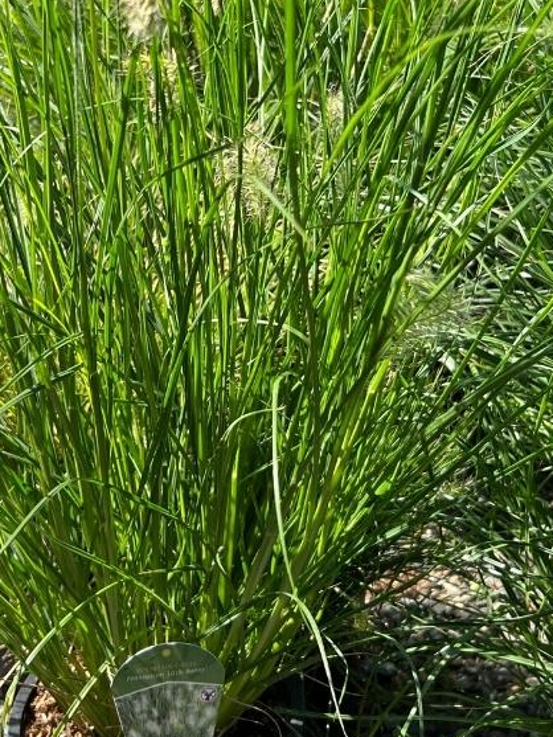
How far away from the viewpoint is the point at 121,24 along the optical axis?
1.15m

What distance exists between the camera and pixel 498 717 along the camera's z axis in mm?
1424

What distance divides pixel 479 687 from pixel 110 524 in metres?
0.79

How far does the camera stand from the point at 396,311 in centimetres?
113

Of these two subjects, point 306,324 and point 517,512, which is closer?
point 306,324

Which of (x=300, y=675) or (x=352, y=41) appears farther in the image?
(x=300, y=675)

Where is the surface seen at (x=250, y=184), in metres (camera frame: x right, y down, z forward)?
(-0.02, -0.13, 0.95)

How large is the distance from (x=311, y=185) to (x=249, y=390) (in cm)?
18

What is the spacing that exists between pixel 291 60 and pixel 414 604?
0.85 m

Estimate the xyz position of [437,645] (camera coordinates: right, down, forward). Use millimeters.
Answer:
(162, 277, 1409)

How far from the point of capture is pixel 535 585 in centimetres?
137

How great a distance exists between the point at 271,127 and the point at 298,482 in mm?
353

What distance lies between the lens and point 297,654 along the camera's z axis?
56.1 inches

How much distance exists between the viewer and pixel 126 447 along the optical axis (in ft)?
4.07

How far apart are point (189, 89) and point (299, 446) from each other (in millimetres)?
337

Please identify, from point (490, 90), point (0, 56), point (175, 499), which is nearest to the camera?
point (490, 90)

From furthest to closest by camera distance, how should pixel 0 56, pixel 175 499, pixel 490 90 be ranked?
pixel 0 56, pixel 175 499, pixel 490 90

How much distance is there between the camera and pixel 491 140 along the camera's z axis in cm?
108

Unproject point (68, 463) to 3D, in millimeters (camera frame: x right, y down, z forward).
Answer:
(-184, 84, 1195)

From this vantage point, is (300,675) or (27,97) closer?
(27,97)

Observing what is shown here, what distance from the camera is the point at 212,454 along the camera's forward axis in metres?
1.20

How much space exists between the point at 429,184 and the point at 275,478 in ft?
1.21

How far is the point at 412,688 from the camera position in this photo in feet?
5.14
